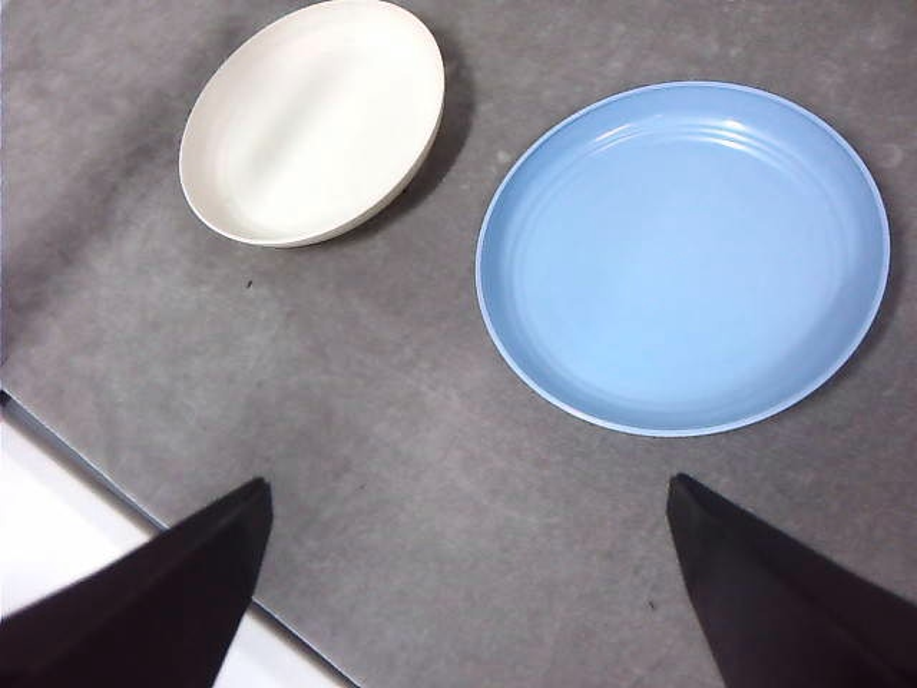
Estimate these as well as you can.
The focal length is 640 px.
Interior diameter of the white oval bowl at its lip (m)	0.186
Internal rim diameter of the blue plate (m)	0.191
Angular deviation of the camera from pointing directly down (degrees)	28
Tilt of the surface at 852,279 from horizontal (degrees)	38
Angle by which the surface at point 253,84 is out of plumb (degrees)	59
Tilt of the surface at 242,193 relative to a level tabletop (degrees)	15
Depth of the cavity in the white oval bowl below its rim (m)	0.022
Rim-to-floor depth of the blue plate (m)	0.017
